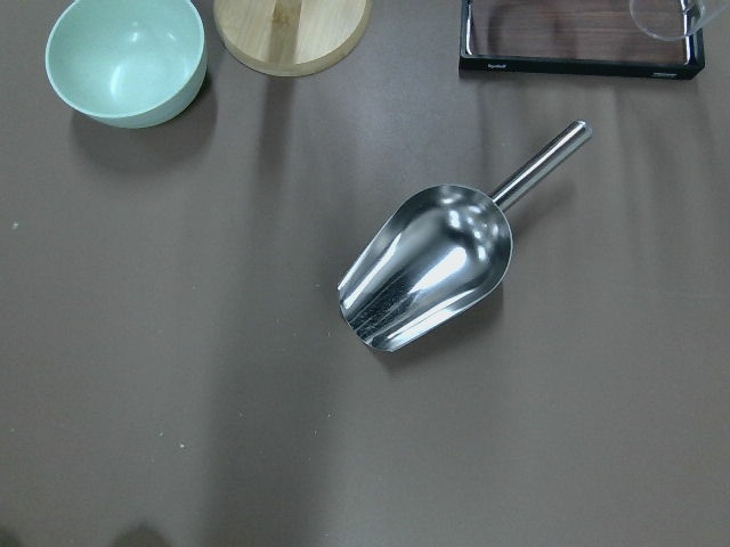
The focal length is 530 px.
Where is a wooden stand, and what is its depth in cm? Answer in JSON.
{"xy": [277, 37], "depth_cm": 48.7}
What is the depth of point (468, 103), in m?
0.475
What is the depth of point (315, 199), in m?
0.459
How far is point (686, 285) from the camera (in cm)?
42.8
